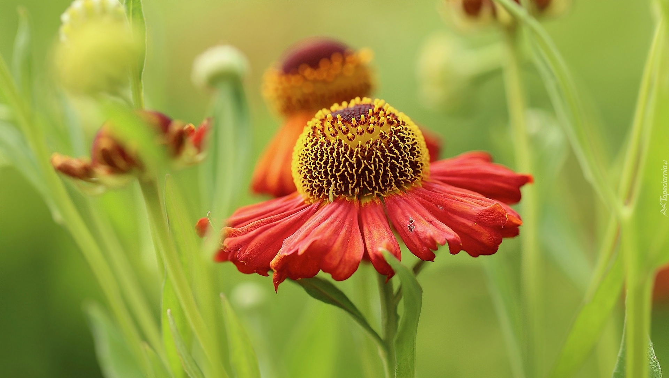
In terms of distance to the camera, which is greater: the flower bud seen at column 128, row 160 or the green leaf seen at column 227, row 149? Format: JSON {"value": "green leaf"}
Checking: how far is the red petal seen at column 480, row 176 from the green leaf seen at column 227, row 149? (in centimeters) Format: JSON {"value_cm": 4.7}
Where along the depth axis is the spot at column 330, row 189, counting from the camera? (in centimeters) Format: JSON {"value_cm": 13.6}
Tell me if the flower center dome seen at column 359, row 153 is beyond 31 centimetres from the camera. Format: JSON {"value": false}
Which is the closer of the two, the spot at column 476, row 9 or the spot at column 665, row 214? Format: JSON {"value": "spot at column 665, row 214"}
is the red petal seen at column 480, row 176 further away than 6.3 centimetres from cam
Format: JSON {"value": true}
